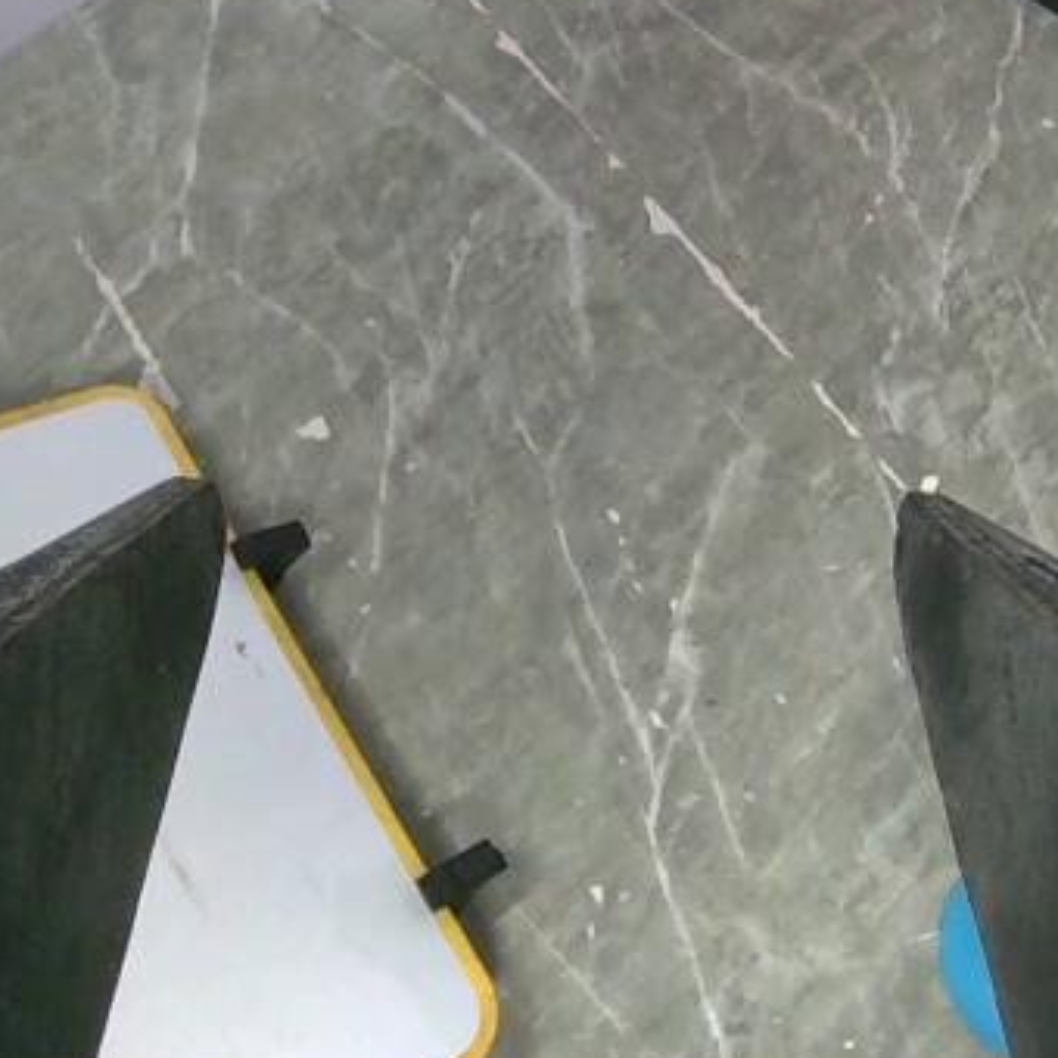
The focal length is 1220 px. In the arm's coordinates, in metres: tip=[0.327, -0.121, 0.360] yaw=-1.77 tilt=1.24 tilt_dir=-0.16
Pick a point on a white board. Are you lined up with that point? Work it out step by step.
White board: at (290, 975)
Spot straight below the gripper: (668, 737)
Gap right in the picture: about -0.124 m
Gap up in the picture: about -0.081 m
Picture right, in the arm's axes = (cos(yaw), sin(yaw)) = (cos(-1.77), sin(-1.77)) = (-0.198, -0.980)
Picture up, in the arm's axes = (-sin(yaw), cos(yaw)) = (0.980, -0.198)
Move = gap right * picture right + gap up * picture up = -0.124 * (-0.198, -0.980) + (-0.081) * (0.980, -0.198) = (-0.055, 0.138) m
New position = tip + move = (0.327, -0.121) + (-0.055, 0.138) = (0.272, 0.017) m
Length of the move = sqrt((-0.055)^2 + 0.138^2) = 0.149 m
Lined up (within 0.02 m)? 0.149 >= 0.02, so no
